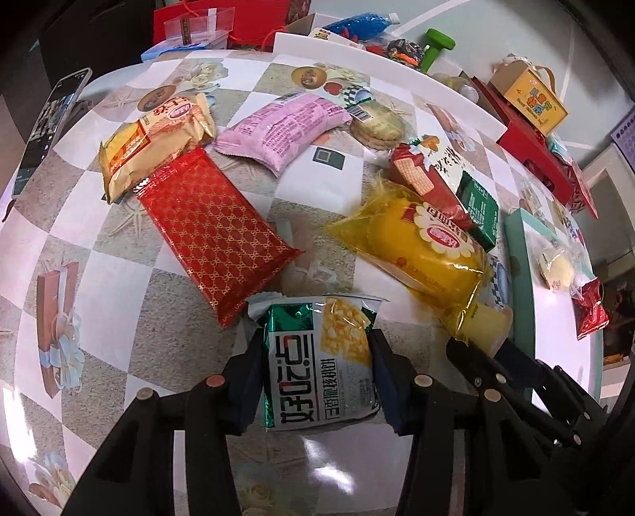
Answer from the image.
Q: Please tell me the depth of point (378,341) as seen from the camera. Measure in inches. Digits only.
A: 4.0
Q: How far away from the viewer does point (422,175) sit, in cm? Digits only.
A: 14.7
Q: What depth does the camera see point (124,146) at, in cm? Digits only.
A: 10.8
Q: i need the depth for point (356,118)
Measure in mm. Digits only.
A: 180
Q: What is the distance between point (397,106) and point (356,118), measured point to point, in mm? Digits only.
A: 97
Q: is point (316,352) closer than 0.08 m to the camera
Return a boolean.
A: false
